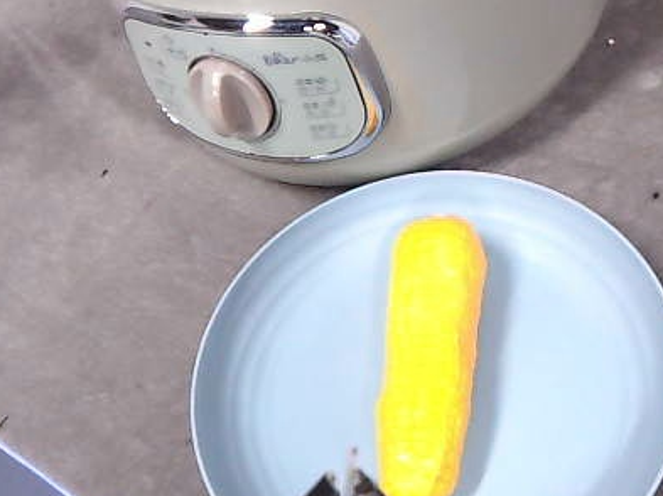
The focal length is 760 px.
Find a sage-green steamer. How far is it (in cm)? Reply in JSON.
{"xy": [486, 46], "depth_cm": 31.5}
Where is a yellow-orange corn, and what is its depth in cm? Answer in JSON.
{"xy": [434, 360], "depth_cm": 29.8}
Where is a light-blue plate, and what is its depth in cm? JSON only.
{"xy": [587, 366], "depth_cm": 31.4}
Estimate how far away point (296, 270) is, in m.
0.362
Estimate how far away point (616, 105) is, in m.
0.380
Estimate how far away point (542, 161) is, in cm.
37.5
